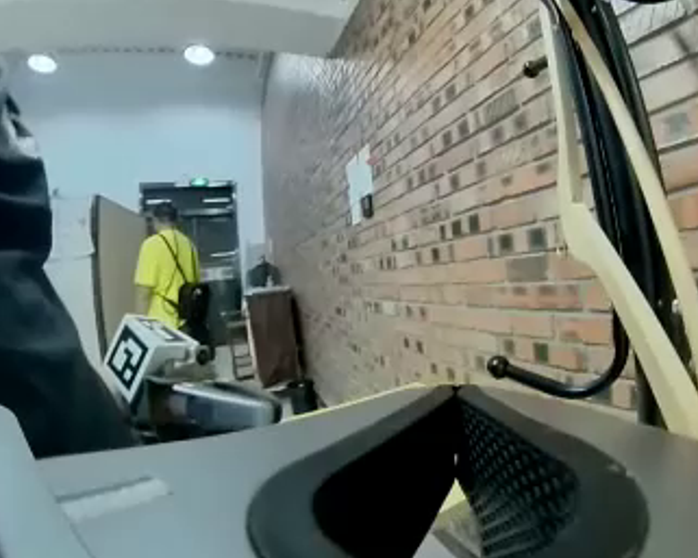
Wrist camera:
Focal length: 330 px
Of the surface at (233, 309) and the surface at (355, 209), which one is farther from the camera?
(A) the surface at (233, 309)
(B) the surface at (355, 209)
A
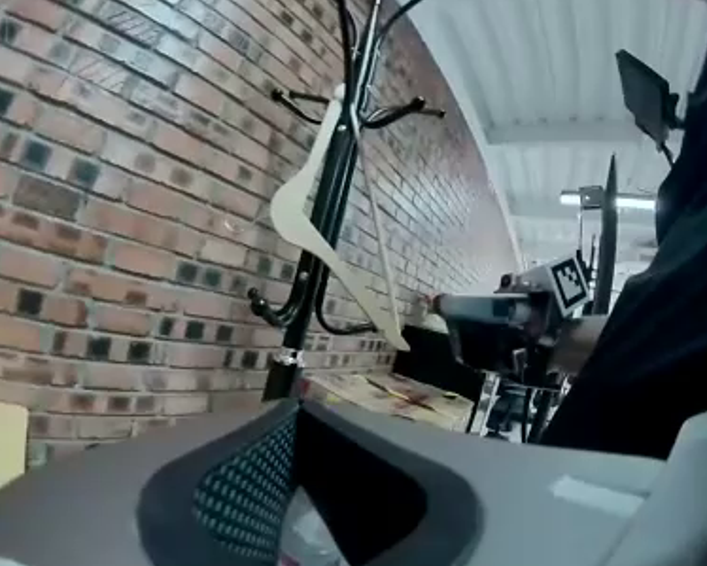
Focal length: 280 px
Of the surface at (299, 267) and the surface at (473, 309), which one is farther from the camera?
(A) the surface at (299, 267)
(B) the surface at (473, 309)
A
